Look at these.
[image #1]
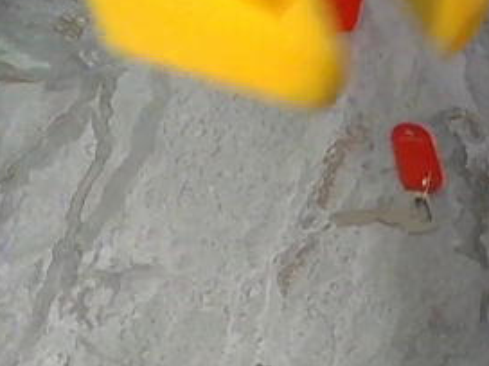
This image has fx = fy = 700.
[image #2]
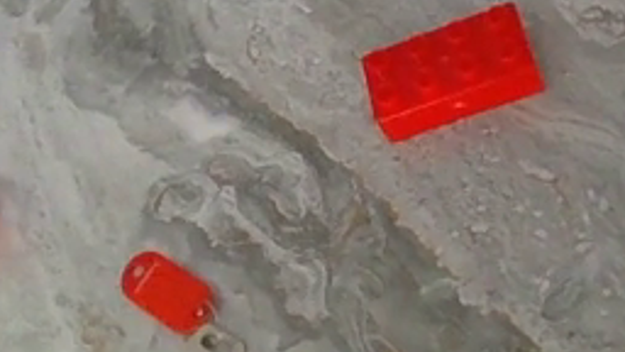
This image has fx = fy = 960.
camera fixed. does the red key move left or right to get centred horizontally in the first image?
left
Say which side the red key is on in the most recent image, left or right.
left
